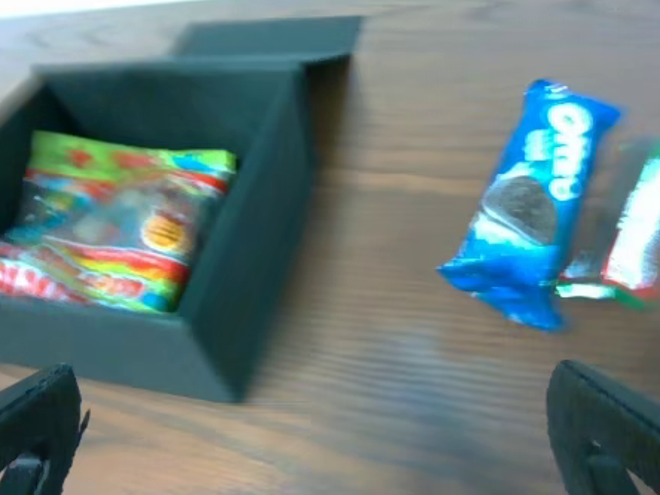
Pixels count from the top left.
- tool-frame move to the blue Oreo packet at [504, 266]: Right: 9 cm / down: 4 cm / forward: 13 cm
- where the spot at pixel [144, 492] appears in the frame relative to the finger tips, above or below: Below
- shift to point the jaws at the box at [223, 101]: Left: 6 cm / up: 1 cm
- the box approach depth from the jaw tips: 25 cm
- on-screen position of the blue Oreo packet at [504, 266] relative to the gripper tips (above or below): Above
